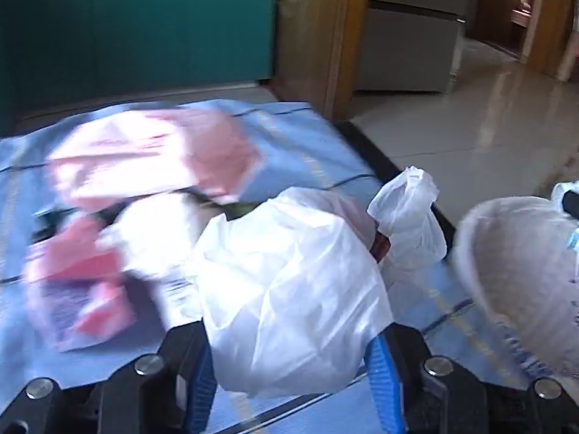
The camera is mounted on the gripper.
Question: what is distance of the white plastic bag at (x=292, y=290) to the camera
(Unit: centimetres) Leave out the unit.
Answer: 8.9

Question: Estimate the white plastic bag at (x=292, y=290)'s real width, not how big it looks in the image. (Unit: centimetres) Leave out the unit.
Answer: 4.6

